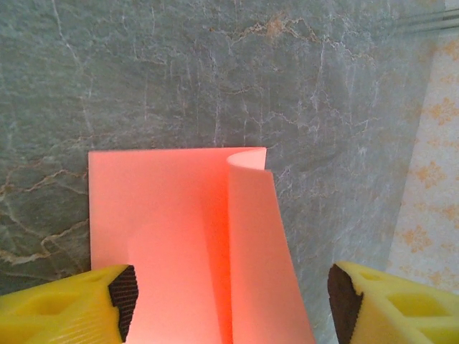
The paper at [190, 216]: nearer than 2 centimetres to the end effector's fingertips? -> no
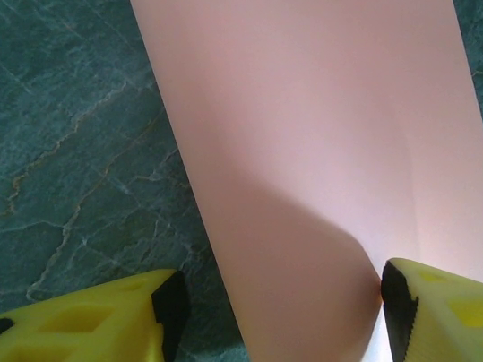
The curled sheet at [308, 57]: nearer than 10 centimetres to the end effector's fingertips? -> yes
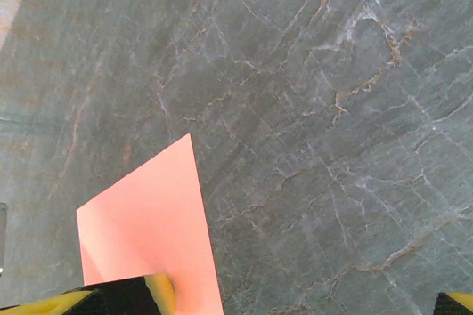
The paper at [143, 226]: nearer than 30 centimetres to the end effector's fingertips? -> yes
